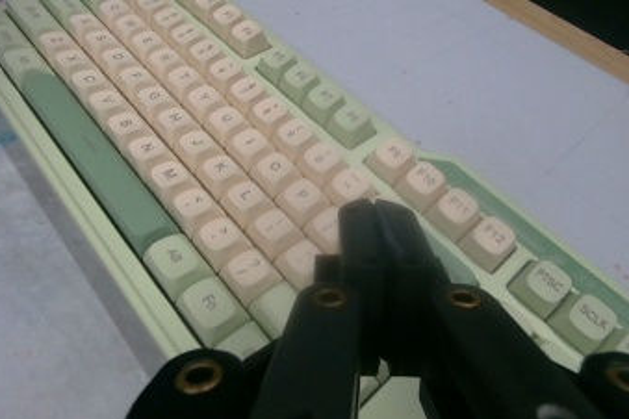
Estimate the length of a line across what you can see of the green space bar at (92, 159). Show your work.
Real span ≈ 1.7 cm
Edges: (78, 171), (112, 145)
Span in the image = √((112 − 78)² + (171 − 145)²) = 43 px
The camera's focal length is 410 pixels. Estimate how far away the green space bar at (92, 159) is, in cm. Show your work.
Depth = focal length × real span / span in the image = 410 × 1.7 / 43 = 16.2 cm
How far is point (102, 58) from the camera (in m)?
0.206
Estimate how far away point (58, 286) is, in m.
0.165
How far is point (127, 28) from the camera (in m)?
0.221
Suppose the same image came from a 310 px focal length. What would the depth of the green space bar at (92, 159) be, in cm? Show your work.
Depth = focal length × real span / span in the image = 310 × 1.7 / 43 = 12.3 cm
